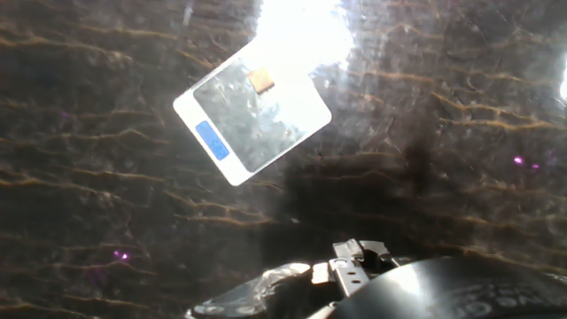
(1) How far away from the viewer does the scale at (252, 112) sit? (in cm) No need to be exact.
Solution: 40
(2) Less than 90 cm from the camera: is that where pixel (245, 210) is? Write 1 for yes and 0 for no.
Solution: 1
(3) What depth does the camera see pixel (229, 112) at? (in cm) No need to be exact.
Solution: 41
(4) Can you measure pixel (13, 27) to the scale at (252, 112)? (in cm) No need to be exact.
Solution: 26
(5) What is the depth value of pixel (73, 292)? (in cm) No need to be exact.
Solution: 45
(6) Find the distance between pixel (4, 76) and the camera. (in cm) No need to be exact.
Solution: 42
